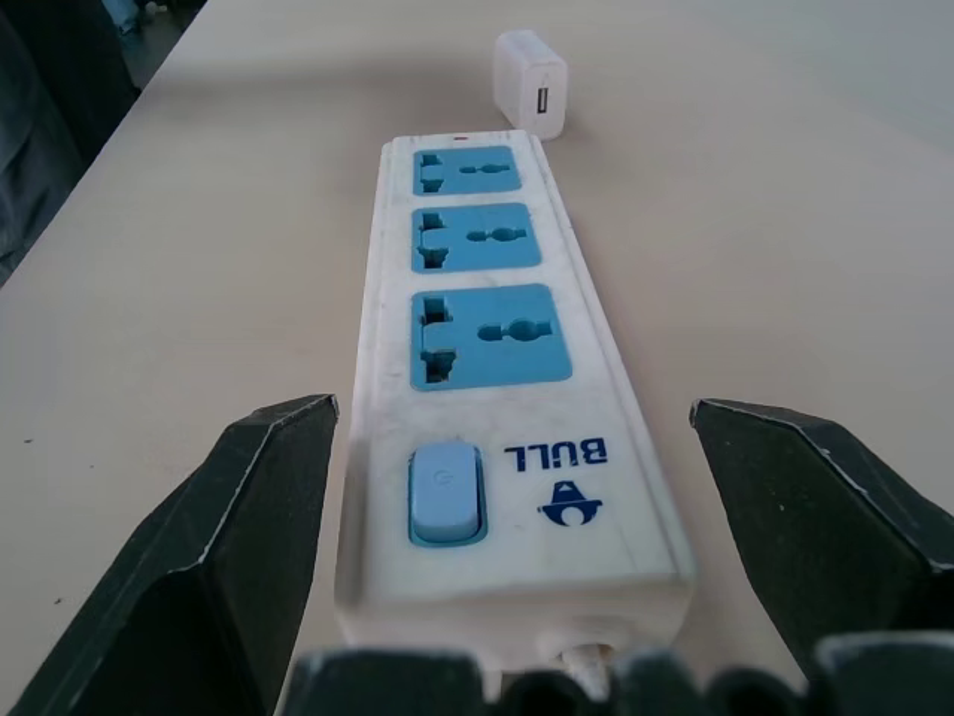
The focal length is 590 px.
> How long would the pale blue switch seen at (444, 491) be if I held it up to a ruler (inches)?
0.7 in.
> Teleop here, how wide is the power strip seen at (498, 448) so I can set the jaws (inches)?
2.3 in.
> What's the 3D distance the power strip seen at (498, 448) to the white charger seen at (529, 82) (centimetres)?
21.4 cm.
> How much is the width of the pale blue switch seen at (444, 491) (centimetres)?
1.2 cm.
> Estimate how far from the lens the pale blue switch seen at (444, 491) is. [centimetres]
9.8 cm.
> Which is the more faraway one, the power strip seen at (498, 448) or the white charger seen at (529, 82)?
The white charger.
